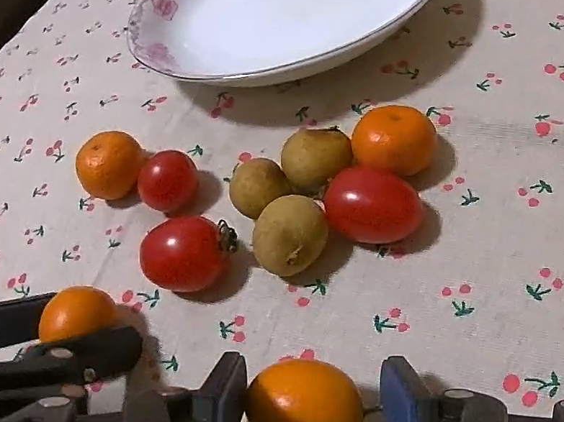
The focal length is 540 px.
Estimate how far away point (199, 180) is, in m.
0.25
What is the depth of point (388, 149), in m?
0.20
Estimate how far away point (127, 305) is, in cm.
22.6
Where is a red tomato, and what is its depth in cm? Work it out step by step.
Location: (372, 205)
Edge pixels: (325, 194), (422, 219)
Span in the image = √((422 − 325)² + (219 − 194)²) = 100 px
Real span ≈ 3.7 cm
Depth = focal length × real span / span in the image = 540 × 3.7 / 100 = 20.0 cm
